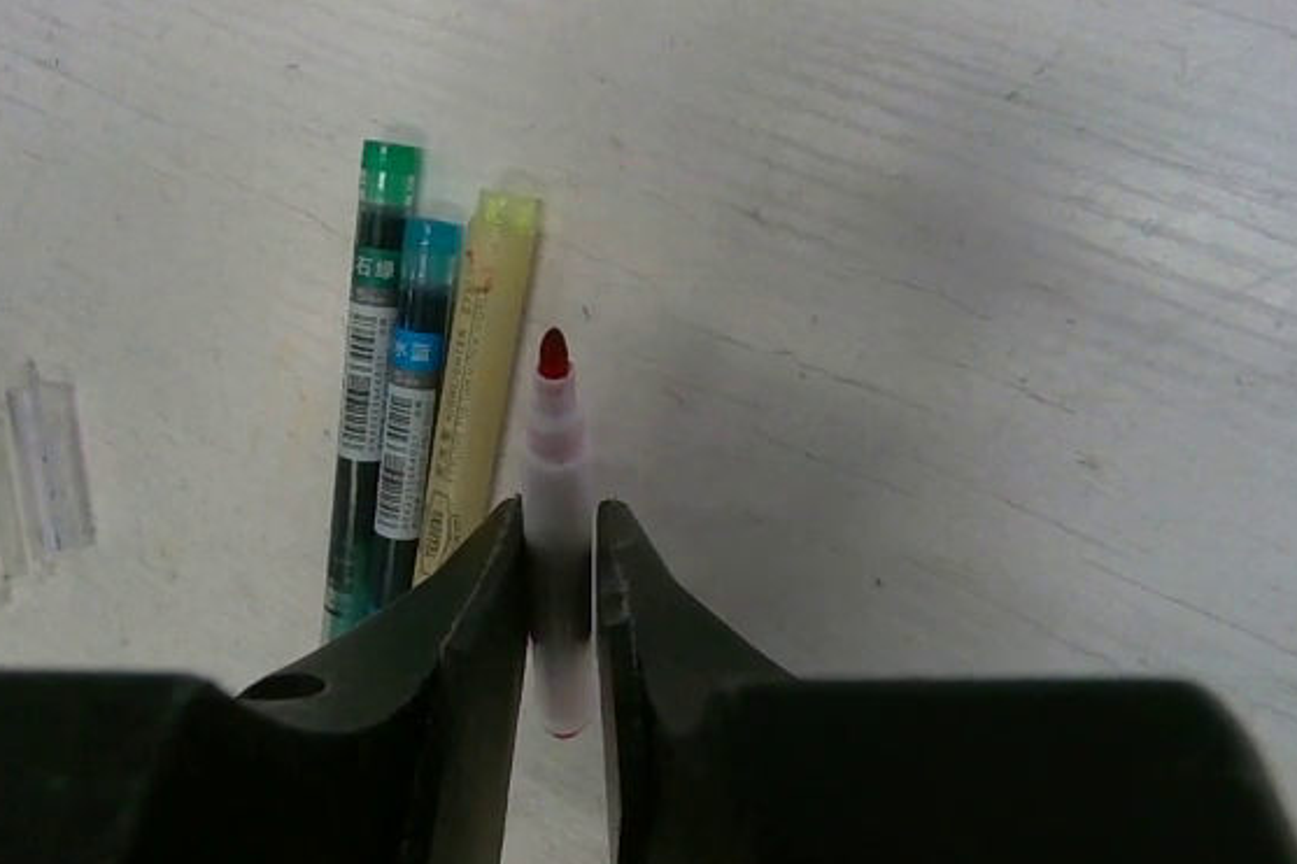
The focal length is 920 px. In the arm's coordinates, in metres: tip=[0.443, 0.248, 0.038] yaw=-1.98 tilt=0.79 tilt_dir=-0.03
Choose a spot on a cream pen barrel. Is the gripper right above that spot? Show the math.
Cream pen barrel: pixel (557, 443)
Spot straight below the gripper: (601, 497)
Error right in the picture: about 0.014 m, after correcting for the viewing angle (in raw pixels, the point is left of the landing spot)
Error up in the picture: about 0.020 m
Picture right, in the arm's axes = (cos(yaw), sin(yaw)) = (cos(-1.98), sin(-1.98)) = (-0.398, -0.917)
Picture up, in the arm's axes = (-sin(yaw), cos(yaw)) = (0.917, -0.398)
Move = error right * picture right + error up * picture up = 0.014 * (-0.398, -0.917) + 0.020 * (0.917, -0.398) = (0.013, -0.021) m
Target = tip + move = (0.443, 0.248) + (0.013, -0.021) = (0.456, 0.227) m
Length of the move = sqrt(0.013^2 + (-0.021)^2) = 0.025 m
Lined up (within 0.02 m)? 0.025 >= 0.02, so no
